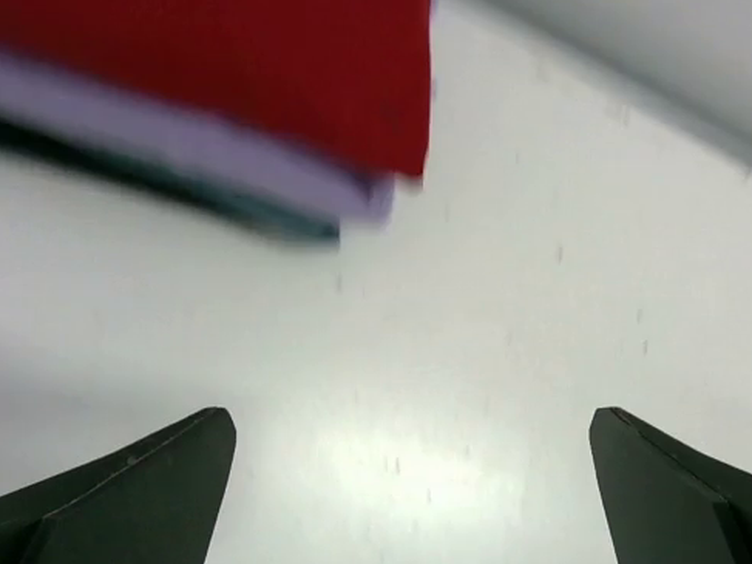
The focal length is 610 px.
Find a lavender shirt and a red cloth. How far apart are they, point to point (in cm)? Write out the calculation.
Lavender shirt: pixel (77, 110), depth ≈ 28.1 cm
Red cloth: pixel (314, 59), depth ≈ 31.2 cm
Offset across the image ≈ 11.2 cm
Depth offset = 31.2 - 28.1 = 3.1 cm
Straight-line distance = √(offset across the image² + depth offset²) = √(11.2² + 3.1²) = 11.6 cm
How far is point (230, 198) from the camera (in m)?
0.334
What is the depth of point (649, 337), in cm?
49.2
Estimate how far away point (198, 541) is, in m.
0.130
